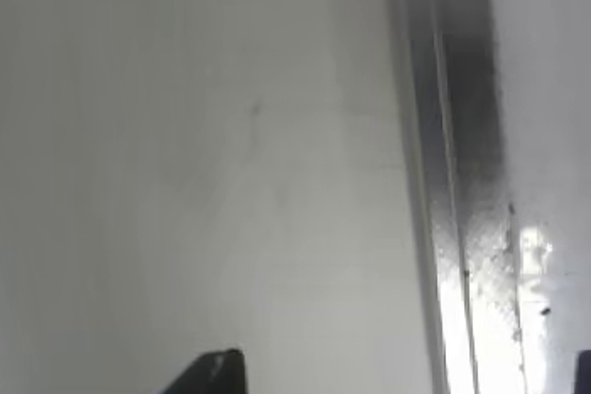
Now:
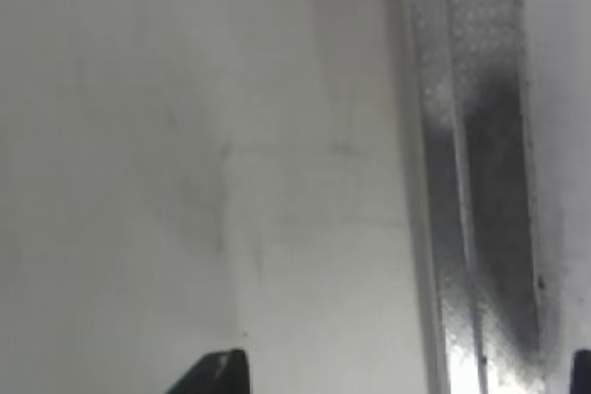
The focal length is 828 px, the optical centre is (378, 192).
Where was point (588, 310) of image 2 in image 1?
[550, 232]
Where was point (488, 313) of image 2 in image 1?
[469, 235]
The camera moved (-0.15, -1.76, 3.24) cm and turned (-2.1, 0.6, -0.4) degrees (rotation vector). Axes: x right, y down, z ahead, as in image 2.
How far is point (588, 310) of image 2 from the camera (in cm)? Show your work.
Same point in image 1: (550, 232)
Lens distortion: small
Without the rotation = (550, 232) rotated by (2.1, -0.6, 0.4) degrees = (541, 203)
Shift in y = 203 - 310 = -107 px
Pixels from centre = 203 - 192 = 11 px
Depth = (focal length * move down - pixels from centre * move ahead) / shift = (828 * (-1.76) - 11 * 3.24) / (-107) = (-1457.28 - 35.64) / (-107) = -1492.92 / (-107) = 14.0 cm
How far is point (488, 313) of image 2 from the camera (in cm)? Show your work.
Same point in image 1: (469, 235)
Lens distortion: small
Without the rotation = (469, 235) rotated by (2.1, -0.6, 0.4) degrees = (460, 205)
Shift in y = 205 - 313 = -108 px
Pixels from centre = 205 - 192 = 13 px
Depth = (focal length * move down - pixels from centre * move ahead) / shift = (828 * (-1.76) - 13 * 3.24) / (-108) = (-1457.28 - 42.12) / (-108) = -1499.4 / (-108) = 13.9 cm
